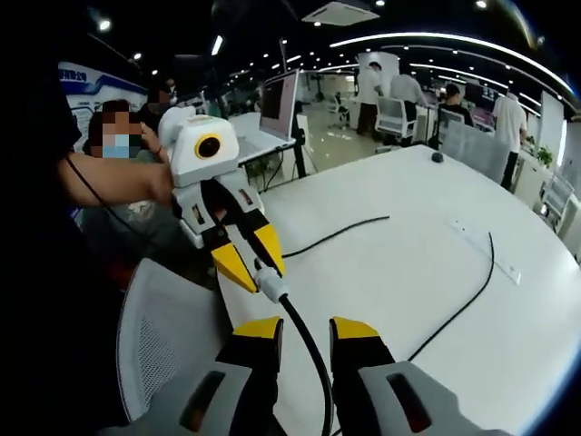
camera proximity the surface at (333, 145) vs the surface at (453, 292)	surface at (453, 292)
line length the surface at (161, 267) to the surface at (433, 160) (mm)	1090
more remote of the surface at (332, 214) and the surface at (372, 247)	surface at (332, 214)
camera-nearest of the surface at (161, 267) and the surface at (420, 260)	surface at (161, 267)
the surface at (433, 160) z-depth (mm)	732
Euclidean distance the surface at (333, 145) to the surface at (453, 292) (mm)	3425
